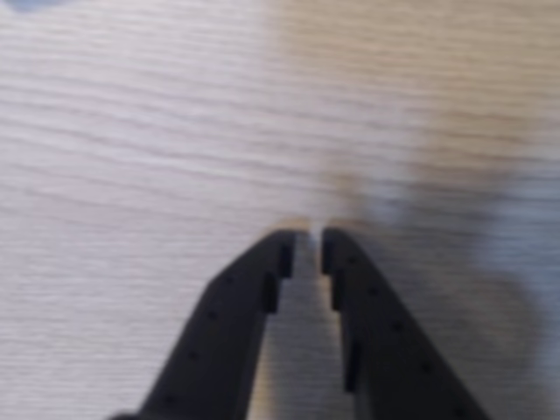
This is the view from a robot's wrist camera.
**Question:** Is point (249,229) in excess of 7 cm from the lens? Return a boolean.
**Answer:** True

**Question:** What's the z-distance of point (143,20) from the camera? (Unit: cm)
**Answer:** 9.6

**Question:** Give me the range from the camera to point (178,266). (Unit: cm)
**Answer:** 11.2

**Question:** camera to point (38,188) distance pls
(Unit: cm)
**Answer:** 10.6

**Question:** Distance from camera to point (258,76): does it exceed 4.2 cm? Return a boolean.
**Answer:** True

